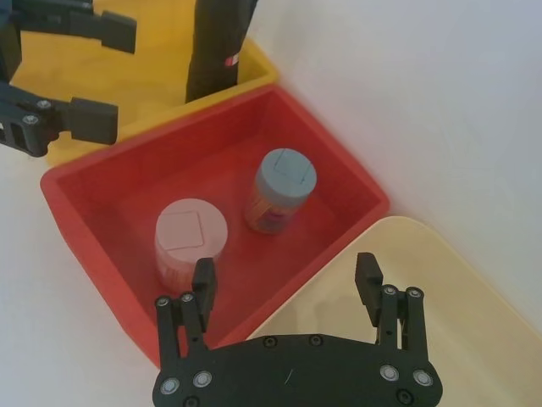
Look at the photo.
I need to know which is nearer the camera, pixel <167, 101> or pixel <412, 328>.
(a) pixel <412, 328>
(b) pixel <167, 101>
a

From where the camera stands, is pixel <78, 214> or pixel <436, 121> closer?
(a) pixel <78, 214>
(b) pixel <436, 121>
a

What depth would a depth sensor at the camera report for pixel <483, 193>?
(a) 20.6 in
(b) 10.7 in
b

